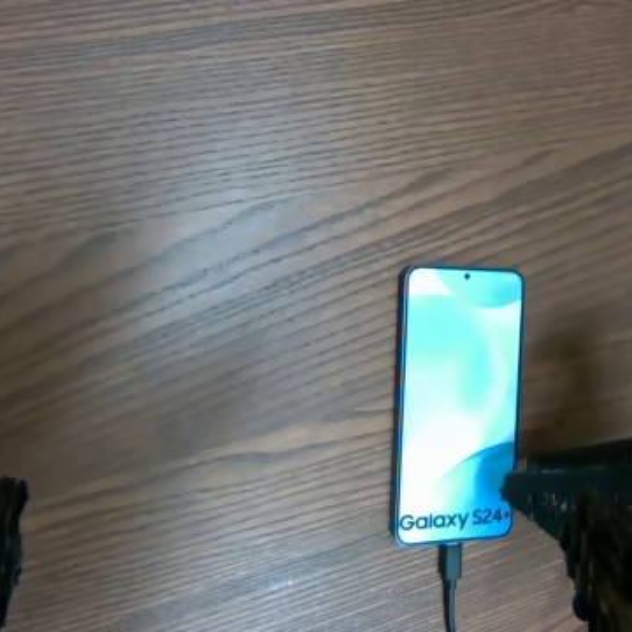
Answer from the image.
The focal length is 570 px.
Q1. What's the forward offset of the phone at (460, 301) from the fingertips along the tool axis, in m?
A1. 0.222 m

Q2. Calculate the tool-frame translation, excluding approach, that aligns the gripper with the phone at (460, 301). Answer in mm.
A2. Right 89 mm, then down 61 mm

